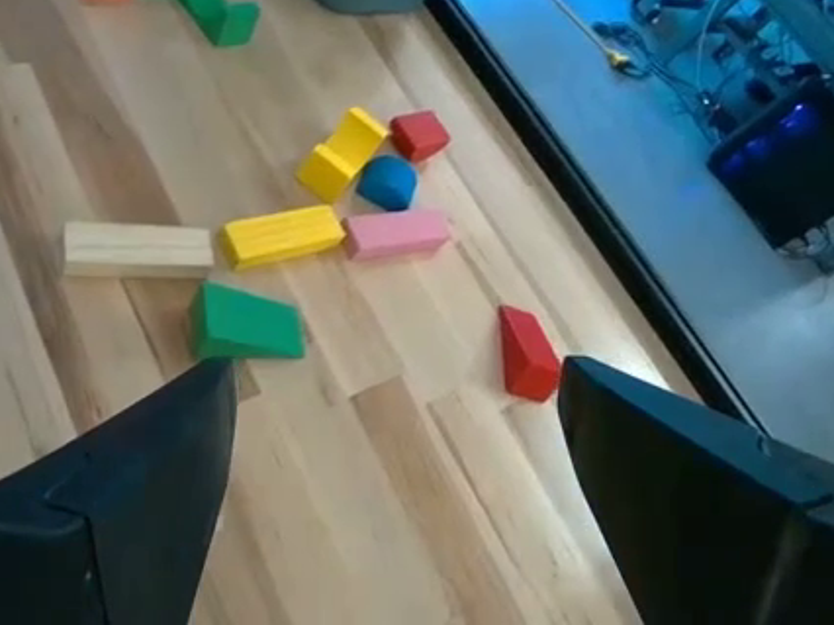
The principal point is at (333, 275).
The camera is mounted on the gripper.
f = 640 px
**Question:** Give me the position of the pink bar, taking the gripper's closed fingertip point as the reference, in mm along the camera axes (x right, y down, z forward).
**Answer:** (29, -45, 299)

